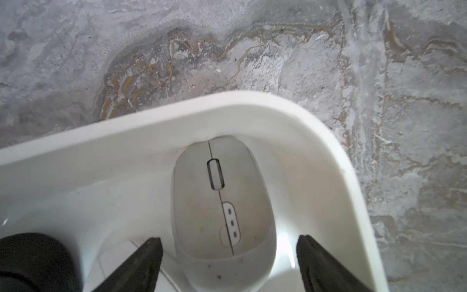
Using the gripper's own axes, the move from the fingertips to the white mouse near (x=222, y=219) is 0.4 cm left, 1.3 cm up and 0.3 cm forward.
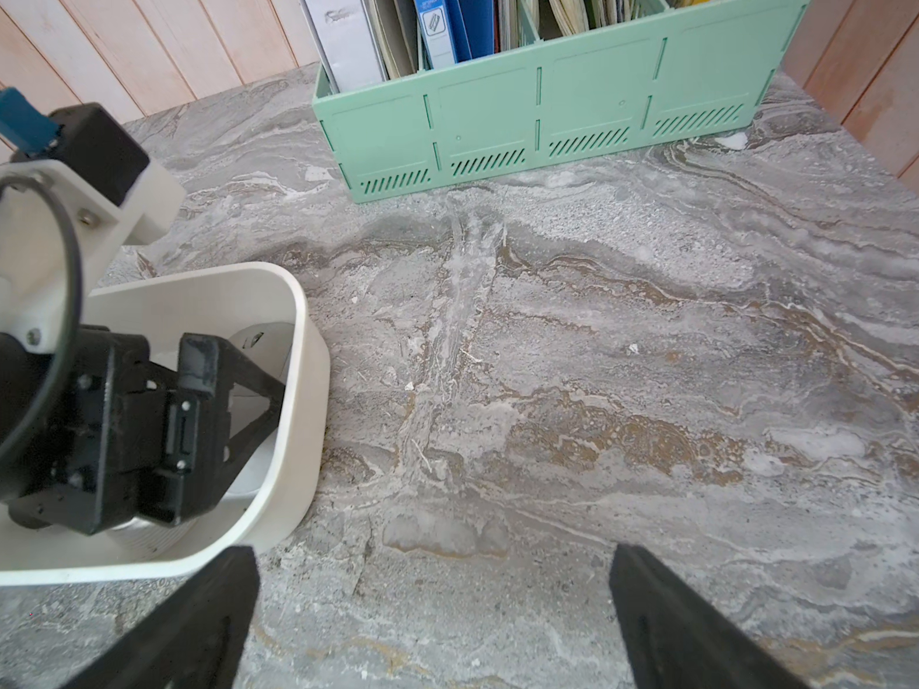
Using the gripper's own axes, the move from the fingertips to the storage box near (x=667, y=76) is 16.0 cm right, 12.1 cm up and 26.4 cm forward.
